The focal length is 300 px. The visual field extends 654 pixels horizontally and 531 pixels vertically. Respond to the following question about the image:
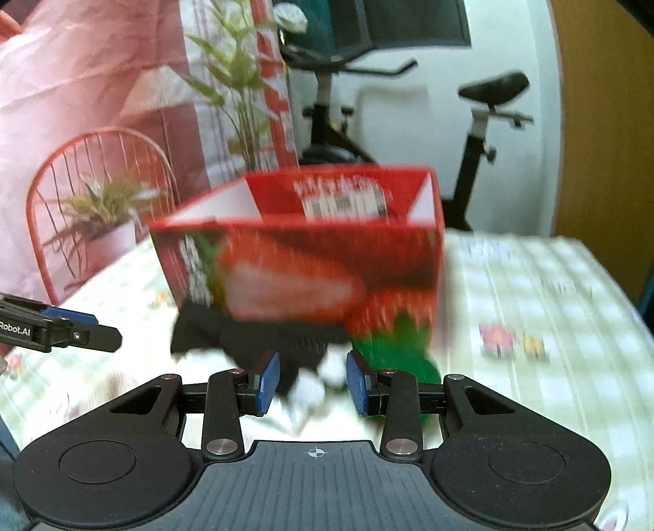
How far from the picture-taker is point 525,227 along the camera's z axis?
40.65 inches

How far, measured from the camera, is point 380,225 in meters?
0.220

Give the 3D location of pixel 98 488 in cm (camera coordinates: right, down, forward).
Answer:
(-3.8, 3.6, 3.5)

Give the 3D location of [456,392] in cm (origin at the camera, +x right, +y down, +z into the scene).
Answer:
(4.1, 3.0, 7.6)

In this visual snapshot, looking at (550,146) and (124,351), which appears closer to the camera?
(124,351)

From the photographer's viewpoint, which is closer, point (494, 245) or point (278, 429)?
point (278, 429)

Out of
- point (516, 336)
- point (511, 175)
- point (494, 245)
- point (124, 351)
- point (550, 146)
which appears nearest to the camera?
point (516, 336)

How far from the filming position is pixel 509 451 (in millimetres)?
46

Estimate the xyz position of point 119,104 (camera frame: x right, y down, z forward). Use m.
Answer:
(-0.462, -0.434, 0.526)

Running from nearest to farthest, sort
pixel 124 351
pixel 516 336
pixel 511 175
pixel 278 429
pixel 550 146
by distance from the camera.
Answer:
pixel 278 429
pixel 516 336
pixel 124 351
pixel 550 146
pixel 511 175

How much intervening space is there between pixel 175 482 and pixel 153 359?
1.027 ft

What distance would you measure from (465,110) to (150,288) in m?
1.224

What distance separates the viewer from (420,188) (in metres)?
0.398

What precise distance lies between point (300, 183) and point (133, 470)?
459 mm

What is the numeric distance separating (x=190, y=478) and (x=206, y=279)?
0.958 feet

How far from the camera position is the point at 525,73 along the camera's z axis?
0.719m

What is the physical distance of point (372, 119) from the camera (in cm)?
119.8

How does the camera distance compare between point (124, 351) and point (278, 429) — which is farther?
point (124, 351)

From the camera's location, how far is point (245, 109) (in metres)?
0.835

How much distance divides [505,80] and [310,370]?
88.3 cm

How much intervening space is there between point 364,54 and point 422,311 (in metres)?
0.780

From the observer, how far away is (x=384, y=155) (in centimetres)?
125.2

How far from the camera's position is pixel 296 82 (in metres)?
1.098
